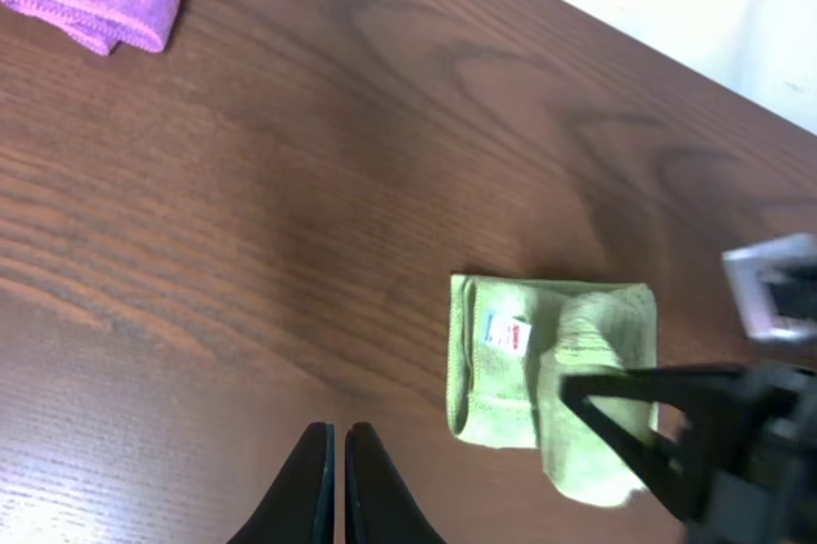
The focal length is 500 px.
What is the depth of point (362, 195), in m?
0.328
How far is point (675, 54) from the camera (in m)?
0.437
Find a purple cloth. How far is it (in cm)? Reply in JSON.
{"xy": [103, 19], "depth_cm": 27.3}
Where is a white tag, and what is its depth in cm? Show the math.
Pixel: (508, 331)
Endpoints: (486, 328), (527, 340)
Size in pixels = sqrt((527 - 486)**2 + (340 - 328)**2) = 43 px
Actual size ~ 2.8 cm
Distance = focal length * actual size / size in pixels = 500 * 2.8 / 43 = 32.6 cm
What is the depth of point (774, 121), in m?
0.460
